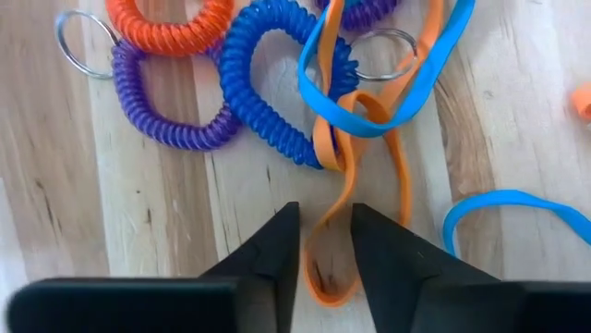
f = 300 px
To keep a tool well away from the blue coil located at (270, 14), on which side of the orange coil located at (173, 40) should it wait, right or left in the image? left
Treating the image as a 2D array with row 0 at the bottom, is the orange coil located at (173, 40) in a lower-numbered row than the purple coil located at (187, 137)? no
To make space for a caption beside the blue coil located at (270, 14), away from the orange coil located at (173, 40), should the image be padded on the left or right edge? right
